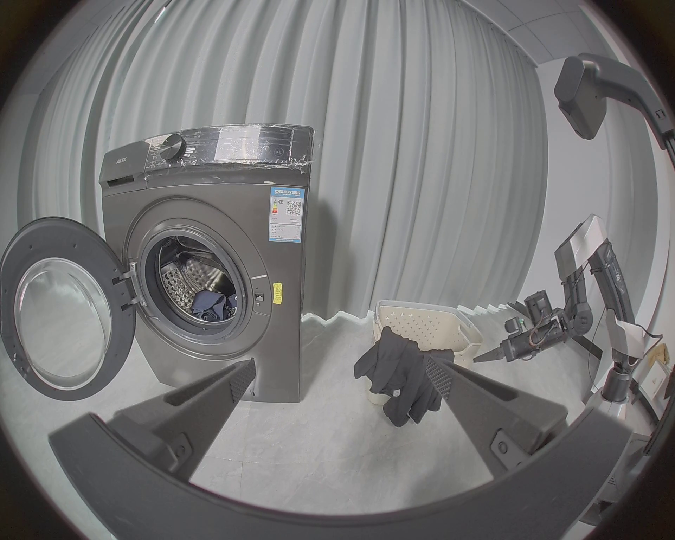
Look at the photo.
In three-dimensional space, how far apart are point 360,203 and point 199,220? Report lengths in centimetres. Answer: 83.1 centimetres.
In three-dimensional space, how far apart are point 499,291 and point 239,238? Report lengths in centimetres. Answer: 200.6 centimetres.
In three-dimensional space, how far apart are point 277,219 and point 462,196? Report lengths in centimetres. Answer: 116.8 centimetres.
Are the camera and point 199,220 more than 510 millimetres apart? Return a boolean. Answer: False
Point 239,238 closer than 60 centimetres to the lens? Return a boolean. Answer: True
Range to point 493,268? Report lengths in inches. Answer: 49.2 inches.
